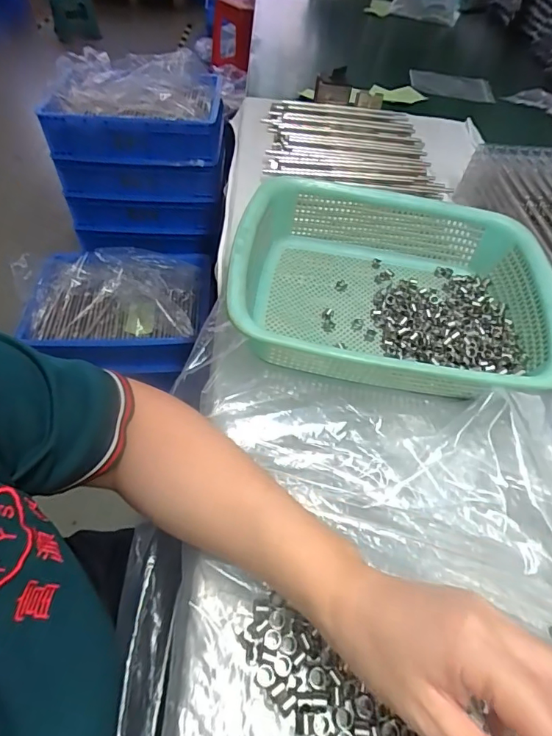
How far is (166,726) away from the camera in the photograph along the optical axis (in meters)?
0.277

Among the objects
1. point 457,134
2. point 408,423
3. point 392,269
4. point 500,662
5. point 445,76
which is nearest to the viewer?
point 500,662

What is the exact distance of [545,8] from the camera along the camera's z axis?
42.79 inches

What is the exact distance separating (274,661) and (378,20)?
63.48 inches

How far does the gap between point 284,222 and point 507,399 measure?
0.937 ft

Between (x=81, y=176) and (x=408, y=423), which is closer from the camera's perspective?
(x=408, y=423)

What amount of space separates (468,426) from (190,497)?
21.5cm

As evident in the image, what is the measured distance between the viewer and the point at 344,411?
1.321ft

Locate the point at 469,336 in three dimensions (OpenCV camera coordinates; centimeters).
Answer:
(19.0, -3.3, 43.7)

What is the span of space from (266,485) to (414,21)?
1506mm

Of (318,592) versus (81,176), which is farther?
(81,176)

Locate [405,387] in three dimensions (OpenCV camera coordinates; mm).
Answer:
(119, 15, 414)

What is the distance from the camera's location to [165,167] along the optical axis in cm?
106.9

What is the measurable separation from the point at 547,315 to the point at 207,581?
35.8 centimetres

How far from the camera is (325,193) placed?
18.74 inches

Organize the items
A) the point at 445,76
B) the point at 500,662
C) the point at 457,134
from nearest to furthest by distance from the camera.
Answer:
the point at 500,662 < the point at 457,134 < the point at 445,76

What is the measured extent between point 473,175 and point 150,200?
0.838 meters

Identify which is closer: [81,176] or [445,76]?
[445,76]

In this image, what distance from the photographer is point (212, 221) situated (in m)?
1.206

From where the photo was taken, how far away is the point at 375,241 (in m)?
0.503

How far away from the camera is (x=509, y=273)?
46.9 cm

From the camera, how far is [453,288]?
489mm

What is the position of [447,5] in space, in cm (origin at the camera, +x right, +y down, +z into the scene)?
(51.9, -109.2, 123.4)
